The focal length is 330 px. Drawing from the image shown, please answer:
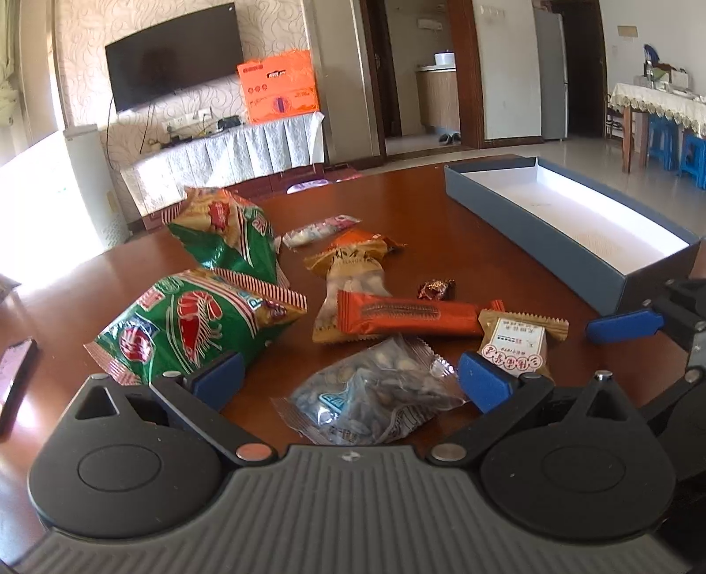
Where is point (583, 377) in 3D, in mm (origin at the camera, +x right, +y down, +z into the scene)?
(145, 64, 158)

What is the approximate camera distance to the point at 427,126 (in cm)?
333.3

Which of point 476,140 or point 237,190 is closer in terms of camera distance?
point 237,190

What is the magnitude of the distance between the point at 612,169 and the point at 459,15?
1.781 m

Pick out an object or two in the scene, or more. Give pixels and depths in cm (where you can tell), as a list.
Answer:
- brown table (441, 229): 34.8 cm
- phone (16, 380)
- long orange bar (411, 315): 19.5 cm

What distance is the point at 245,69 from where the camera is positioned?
143.2 centimetres

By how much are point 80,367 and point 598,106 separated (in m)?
4.700

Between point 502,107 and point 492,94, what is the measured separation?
166mm

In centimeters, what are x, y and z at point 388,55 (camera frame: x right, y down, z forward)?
(39.4, -238.0, 293.9)

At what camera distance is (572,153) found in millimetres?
2305

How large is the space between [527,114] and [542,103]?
0.926 ft

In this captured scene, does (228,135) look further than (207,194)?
Yes

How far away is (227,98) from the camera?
182.7 cm

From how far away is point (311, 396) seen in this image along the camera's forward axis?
0.535 feet

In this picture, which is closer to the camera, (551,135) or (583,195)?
(583,195)

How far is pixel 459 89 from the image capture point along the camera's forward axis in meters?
2.417

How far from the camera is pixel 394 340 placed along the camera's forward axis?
0.195 m

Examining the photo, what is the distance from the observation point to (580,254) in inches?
8.23
